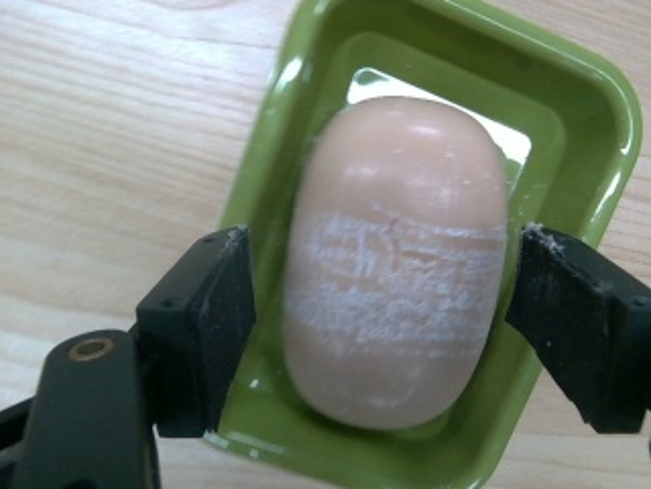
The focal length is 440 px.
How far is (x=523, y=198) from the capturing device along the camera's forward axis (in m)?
0.133

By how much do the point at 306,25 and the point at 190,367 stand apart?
0.078 meters

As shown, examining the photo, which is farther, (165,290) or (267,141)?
(267,141)

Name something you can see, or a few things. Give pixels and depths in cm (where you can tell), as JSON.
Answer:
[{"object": "green dish", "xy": [578, 113], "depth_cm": 11.8}, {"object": "soap", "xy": [401, 253]}]

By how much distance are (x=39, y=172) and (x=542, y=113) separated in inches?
6.15

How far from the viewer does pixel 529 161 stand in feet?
0.433

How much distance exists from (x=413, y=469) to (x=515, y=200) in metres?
0.086

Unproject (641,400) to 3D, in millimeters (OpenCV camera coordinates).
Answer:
(50, 24, 65)

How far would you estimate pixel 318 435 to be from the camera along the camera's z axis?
126 mm

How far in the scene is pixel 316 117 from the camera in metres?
0.130

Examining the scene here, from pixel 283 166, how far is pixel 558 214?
0.261 ft

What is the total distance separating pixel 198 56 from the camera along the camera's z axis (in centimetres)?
13.9

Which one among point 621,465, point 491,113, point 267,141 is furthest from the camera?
point 621,465

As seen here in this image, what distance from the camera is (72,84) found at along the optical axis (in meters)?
0.142

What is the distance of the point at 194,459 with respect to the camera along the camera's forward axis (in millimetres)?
157

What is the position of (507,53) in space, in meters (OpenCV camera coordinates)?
(0.048, -0.050, 0.112)

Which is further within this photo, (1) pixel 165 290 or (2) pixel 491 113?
(2) pixel 491 113

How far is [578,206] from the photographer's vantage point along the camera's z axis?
116 mm
